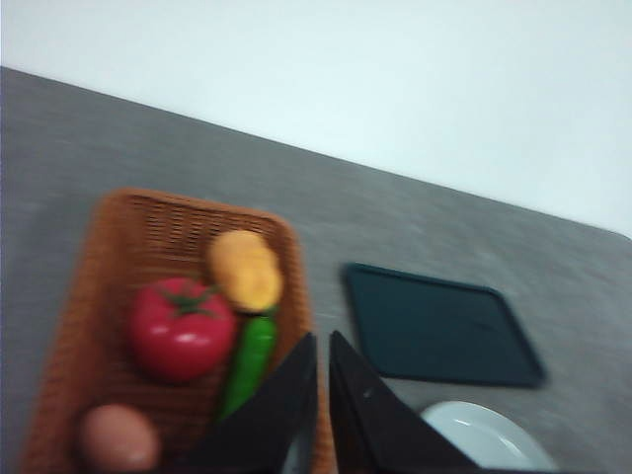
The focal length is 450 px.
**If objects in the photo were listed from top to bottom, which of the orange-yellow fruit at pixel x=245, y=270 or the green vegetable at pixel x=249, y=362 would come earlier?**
the orange-yellow fruit

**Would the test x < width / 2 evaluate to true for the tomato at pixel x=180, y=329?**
yes

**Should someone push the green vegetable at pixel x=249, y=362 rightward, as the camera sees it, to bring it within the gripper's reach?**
yes

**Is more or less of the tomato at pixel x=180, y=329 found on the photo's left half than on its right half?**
more

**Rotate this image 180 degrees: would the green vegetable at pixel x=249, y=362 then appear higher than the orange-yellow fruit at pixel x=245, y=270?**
yes

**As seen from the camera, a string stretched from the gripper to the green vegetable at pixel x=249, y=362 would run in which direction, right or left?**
left

